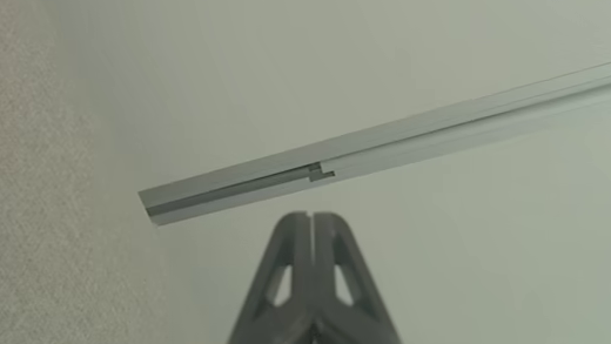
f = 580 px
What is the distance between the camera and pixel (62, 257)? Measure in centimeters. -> Estimated at 30.4 centimeters.
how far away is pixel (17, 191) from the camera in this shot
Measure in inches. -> 11.1 inches, roughly.
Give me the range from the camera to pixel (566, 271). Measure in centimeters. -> About 88.3 centimeters.
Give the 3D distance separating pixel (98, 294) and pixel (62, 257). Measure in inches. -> Estimated: 1.5 inches.
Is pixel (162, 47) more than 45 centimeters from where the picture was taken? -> Yes.
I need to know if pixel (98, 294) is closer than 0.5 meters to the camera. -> Yes.
